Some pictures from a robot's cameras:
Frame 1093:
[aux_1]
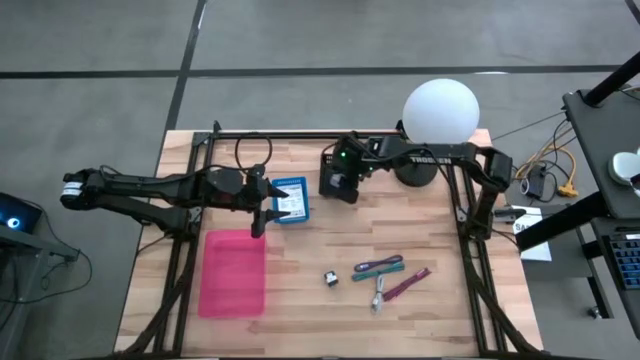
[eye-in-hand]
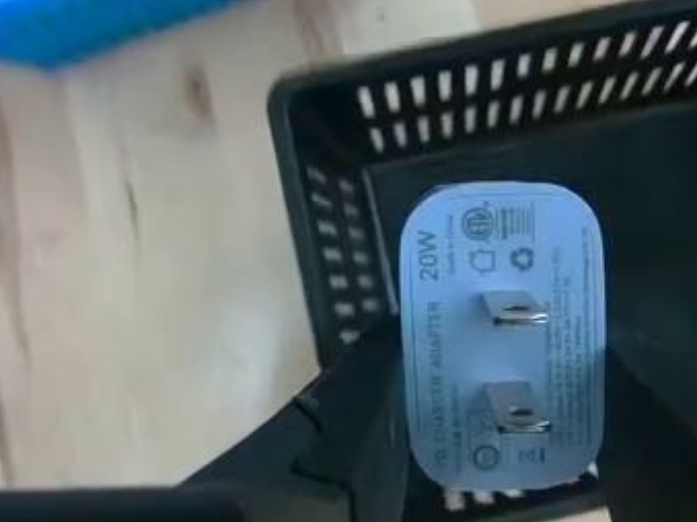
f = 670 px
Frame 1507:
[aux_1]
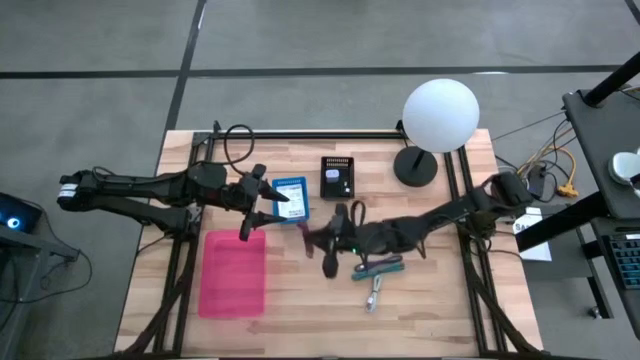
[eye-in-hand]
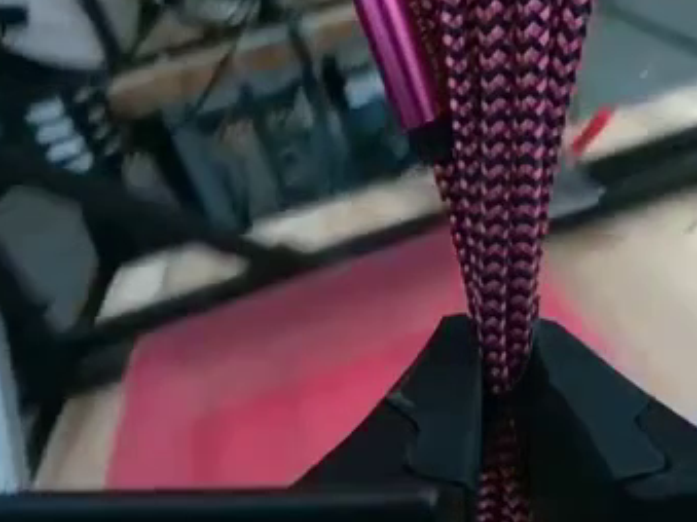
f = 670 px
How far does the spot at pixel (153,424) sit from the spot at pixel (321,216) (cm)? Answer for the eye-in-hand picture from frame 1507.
29.2 cm
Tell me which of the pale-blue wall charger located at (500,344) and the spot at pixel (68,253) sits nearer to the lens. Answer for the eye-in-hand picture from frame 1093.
The pale-blue wall charger located at (500,344)
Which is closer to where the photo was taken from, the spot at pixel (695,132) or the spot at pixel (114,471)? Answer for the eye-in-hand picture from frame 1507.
The spot at pixel (114,471)
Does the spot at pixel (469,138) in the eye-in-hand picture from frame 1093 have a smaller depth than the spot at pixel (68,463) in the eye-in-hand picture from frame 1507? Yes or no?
Yes
